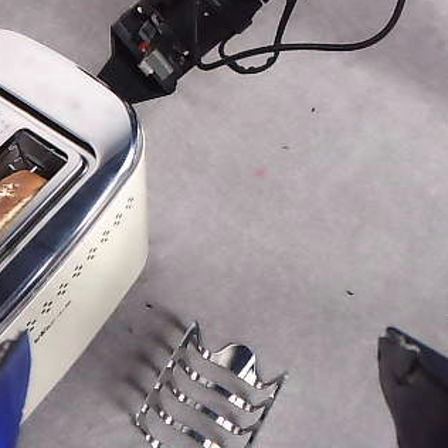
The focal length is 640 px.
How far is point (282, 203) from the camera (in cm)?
56.9
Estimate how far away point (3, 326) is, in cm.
32.8
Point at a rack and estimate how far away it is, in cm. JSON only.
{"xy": [209, 401], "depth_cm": 48.6}
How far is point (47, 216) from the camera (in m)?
0.347
